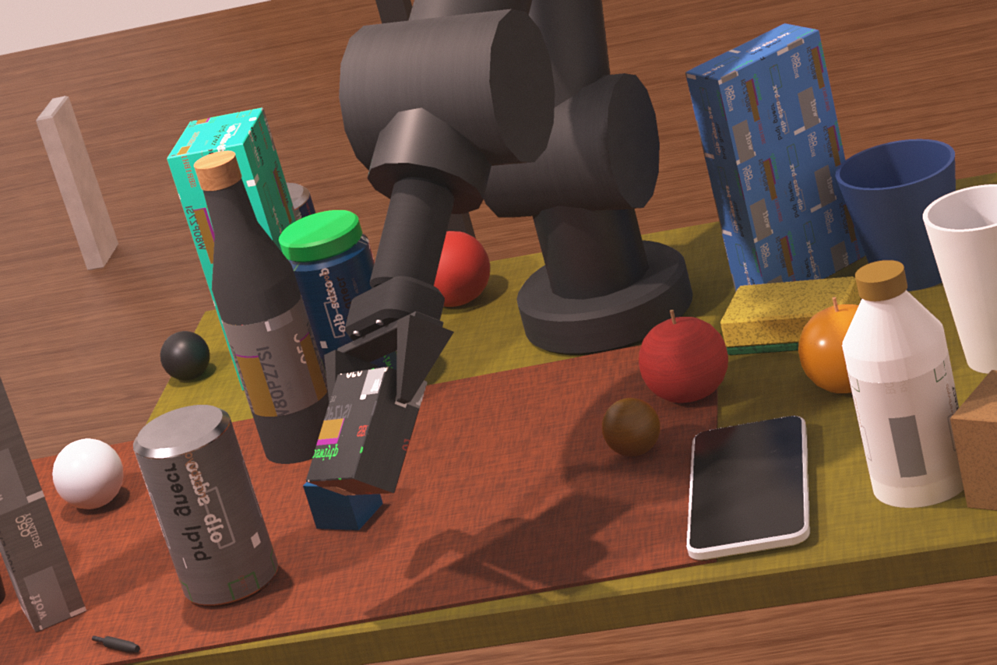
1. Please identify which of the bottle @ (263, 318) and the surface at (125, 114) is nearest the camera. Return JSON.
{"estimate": "bottle @ (263, 318)"}
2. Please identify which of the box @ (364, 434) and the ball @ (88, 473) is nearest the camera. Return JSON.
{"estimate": "box"}
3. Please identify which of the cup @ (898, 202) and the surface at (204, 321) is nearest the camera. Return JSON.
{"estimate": "cup @ (898, 202)"}
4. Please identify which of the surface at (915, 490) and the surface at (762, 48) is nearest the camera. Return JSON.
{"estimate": "surface at (915, 490)"}
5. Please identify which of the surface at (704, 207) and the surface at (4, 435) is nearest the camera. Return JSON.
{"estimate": "surface at (4, 435)"}
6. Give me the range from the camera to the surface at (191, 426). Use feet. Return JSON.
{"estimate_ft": 5.4}
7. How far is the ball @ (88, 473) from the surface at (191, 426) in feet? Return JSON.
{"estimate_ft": 0.7}
